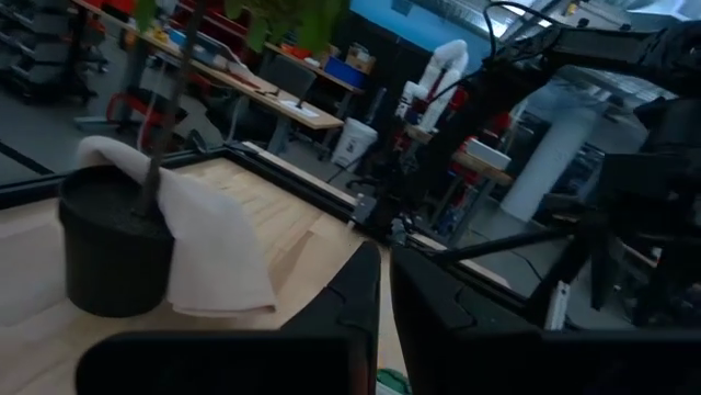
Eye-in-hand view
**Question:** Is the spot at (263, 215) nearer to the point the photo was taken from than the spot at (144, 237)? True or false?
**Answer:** False

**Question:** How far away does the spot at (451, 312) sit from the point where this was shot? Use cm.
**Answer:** 6 cm

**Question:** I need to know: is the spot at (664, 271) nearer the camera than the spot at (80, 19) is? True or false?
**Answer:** True

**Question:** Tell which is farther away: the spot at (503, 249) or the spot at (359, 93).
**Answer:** The spot at (359, 93)

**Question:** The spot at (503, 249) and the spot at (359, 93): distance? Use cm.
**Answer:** 440 cm

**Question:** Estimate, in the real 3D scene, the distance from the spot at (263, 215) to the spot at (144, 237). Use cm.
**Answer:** 38 cm

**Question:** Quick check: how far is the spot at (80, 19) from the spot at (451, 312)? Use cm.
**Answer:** 418 cm

